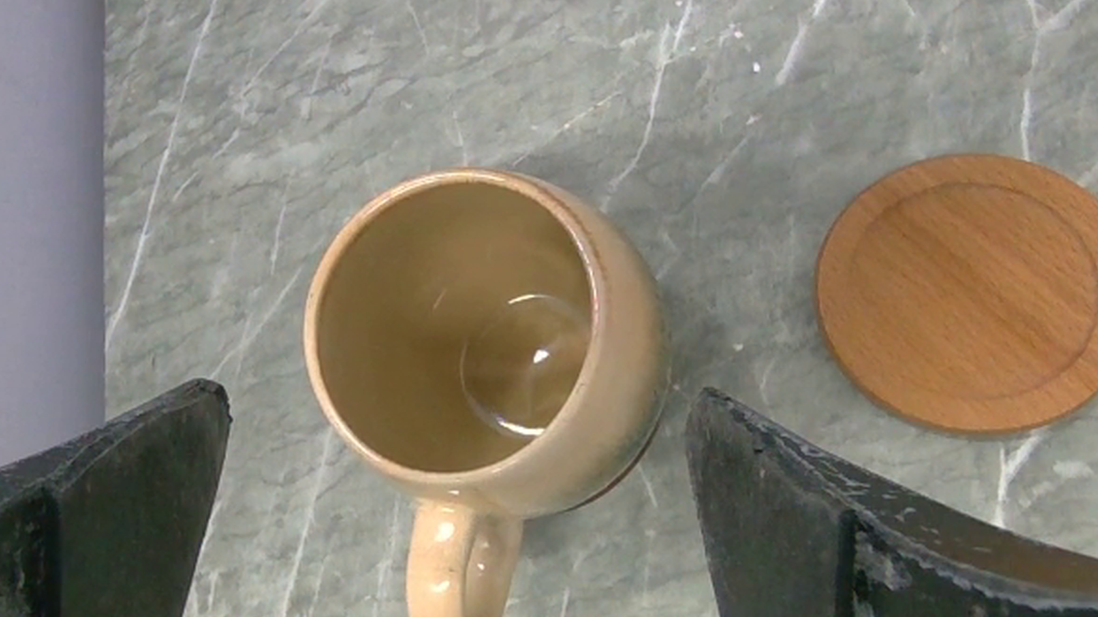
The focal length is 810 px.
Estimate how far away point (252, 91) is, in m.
0.380
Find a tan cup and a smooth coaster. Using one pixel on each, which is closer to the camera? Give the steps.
Tan cup: at (480, 324), depth ≈ 28.6 cm
Smooth coaster: at (980, 294), depth ≈ 25.0 cm
Comparison: 25.0 < 28.6
Closer: smooth coaster
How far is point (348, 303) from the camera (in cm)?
23.5
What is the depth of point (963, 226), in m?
0.256
